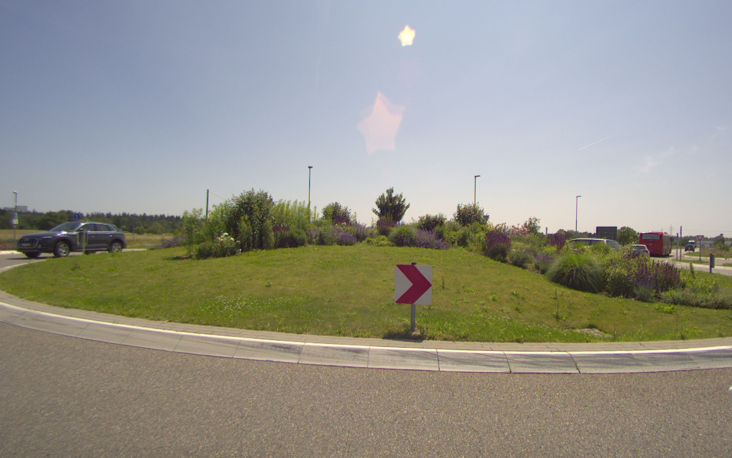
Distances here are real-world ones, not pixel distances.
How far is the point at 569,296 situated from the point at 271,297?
584cm

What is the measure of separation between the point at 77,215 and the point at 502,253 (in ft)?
104

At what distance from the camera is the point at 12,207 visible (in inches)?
1420

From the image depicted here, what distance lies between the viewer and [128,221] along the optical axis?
3592cm

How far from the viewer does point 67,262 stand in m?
11.4

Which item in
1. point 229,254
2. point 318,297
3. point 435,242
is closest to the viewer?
point 318,297

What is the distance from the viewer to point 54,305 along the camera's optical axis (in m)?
6.06

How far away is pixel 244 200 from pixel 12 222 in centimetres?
3654

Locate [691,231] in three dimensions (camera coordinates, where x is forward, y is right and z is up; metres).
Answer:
(38.35, 32.50, -0.24)

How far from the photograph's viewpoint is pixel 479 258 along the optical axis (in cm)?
1084

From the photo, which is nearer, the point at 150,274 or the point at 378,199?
the point at 150,274

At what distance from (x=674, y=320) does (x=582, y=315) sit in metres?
1.79

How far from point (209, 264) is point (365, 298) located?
15.7 ft

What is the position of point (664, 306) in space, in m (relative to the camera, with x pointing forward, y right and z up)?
(6.99, 5.43, -1.35)

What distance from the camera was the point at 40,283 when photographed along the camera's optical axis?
7.79m

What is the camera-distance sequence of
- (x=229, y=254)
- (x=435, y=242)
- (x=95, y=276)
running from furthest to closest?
(x=435, y=242), (x=229, y=254), (x=95, y=276)

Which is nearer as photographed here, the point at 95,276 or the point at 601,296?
the point at 601,296

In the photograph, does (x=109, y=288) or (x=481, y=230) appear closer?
(x=109, y=288)

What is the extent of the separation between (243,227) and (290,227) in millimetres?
1596

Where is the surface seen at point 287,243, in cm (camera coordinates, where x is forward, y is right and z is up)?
(1262, -254, -45)

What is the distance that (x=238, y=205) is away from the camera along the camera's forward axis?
12.5 meters

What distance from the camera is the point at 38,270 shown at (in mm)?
9884

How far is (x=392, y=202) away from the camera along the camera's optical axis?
44.6 m
